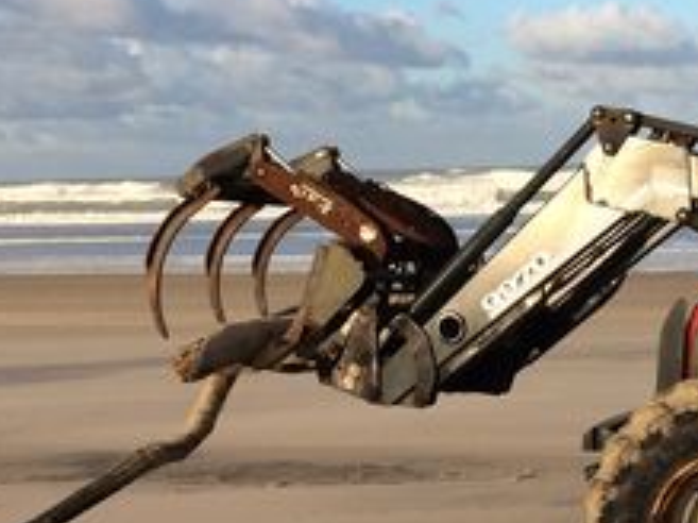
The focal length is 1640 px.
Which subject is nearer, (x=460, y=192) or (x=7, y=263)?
(x=7, y=263)

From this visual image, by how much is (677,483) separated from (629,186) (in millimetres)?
1063

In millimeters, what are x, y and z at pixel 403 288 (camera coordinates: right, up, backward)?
(198, -98, -5972)

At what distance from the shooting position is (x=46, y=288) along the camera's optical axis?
2605 cm

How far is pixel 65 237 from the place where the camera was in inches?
1778

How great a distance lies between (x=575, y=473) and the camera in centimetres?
938

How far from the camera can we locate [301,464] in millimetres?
10181

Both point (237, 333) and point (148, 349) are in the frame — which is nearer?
point (237, 333)

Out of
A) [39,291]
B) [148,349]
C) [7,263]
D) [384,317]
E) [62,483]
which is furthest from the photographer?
[7,263]

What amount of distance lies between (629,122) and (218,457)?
565 cm

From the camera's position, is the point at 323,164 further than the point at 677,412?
Yes

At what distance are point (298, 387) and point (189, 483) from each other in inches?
156

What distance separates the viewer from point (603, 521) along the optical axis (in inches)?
198

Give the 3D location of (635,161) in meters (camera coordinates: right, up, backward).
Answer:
(0.96, 0.34, -5.46)

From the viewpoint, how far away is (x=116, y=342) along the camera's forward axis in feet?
58.9

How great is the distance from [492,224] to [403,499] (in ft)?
11.4

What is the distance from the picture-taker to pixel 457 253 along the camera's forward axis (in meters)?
5.90

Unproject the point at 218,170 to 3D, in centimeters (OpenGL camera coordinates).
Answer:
(-46, 33, -599)

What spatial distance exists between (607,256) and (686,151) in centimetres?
46

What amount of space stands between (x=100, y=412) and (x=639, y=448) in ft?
26.8

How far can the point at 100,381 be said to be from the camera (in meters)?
14.6

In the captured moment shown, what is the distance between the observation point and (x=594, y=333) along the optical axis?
55.8 feet

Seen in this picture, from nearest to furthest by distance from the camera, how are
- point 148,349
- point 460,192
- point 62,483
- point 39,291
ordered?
point 62,483, point 148,349, point 39,291, point 460,192
